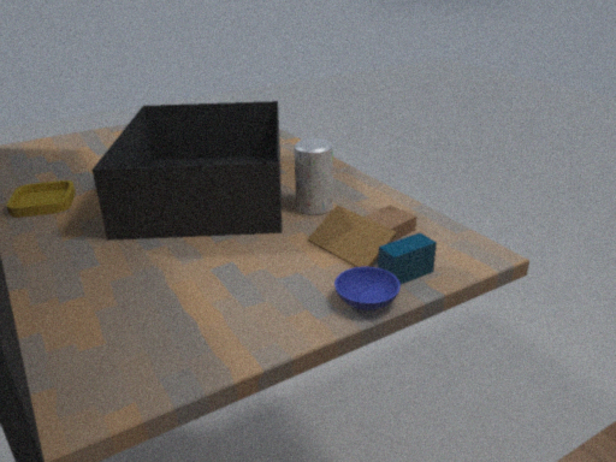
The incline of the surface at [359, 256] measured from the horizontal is 31°.
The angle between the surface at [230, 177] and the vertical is 0°.
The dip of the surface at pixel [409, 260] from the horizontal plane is 90°.
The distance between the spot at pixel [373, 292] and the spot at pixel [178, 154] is 65.4 cm.
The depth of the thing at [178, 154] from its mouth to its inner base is 12.2 cm.
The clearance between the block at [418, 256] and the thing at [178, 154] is 19.8 cm.
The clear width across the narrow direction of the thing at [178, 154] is 28.2 cm.
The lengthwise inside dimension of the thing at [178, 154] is 36.3 cm.
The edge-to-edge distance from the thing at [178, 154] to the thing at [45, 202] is 10.4 cm.
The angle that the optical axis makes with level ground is 28°.
